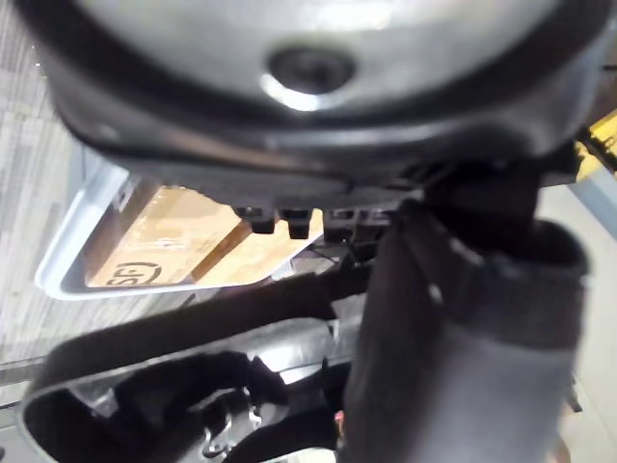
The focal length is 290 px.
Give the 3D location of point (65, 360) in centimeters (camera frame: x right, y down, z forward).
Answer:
(-11.5, 5.1, 12.8)

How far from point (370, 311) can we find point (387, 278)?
12mm

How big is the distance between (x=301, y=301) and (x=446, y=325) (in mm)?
108

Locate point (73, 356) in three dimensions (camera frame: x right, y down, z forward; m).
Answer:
(-0.112, 0.050, 0.129)

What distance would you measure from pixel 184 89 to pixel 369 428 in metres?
0.07

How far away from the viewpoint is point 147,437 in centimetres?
14.5

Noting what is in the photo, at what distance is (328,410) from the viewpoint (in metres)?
0.17

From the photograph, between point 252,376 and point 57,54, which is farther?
point 252,376

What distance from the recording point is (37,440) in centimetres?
13.0

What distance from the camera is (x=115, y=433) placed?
0.466ft

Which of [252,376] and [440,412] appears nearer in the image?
[440,412]

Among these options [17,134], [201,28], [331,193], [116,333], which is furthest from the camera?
[17,134]

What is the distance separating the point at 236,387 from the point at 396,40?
16.2 cm

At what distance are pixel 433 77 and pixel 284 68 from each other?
0.071ft

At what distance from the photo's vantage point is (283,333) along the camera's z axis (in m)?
0.15

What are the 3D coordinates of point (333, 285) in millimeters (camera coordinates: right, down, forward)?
(6, 21, 153)

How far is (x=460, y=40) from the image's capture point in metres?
0.04

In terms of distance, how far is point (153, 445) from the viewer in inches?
5.40

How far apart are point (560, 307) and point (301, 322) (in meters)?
0.12

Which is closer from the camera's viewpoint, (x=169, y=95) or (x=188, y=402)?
(x=169, y=95)

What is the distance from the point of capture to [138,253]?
16.13 inches

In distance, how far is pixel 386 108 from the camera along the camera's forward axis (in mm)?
44

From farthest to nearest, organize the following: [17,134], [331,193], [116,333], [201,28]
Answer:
1. [17,134]
2. [116,333]
3. [331,193]
4. [201,28]
